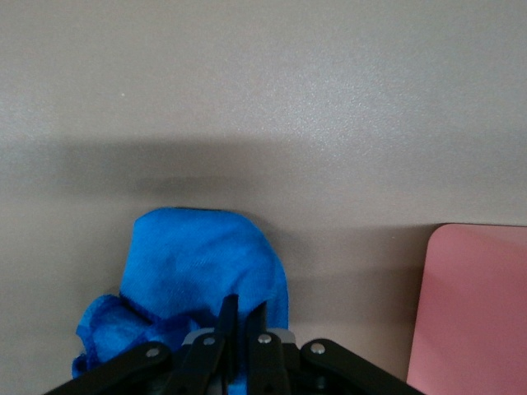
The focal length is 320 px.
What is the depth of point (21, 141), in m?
0.164
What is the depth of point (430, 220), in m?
0.179
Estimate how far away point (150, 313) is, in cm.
16.2
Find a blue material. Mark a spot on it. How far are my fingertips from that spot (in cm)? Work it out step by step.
Where the fingertips would meet: at (244, 314), depth ~ 16.4 cm
Blue material: at (193, 258), depth ~ 16.0 cm
Ahead = object depth - fingertip depth = 16.0 - 16.4 = -0.4 cm
Right of the fingertips ~ -2.6 cm
Down from the fingertips ~ -3.0 cm
Straight-line distance = sqrt(ahead**2 + right**2 + down**2) = sqrt((-0.4)**2 + (-2.6)**2 + (-3.0)**2) = 4.0 cm
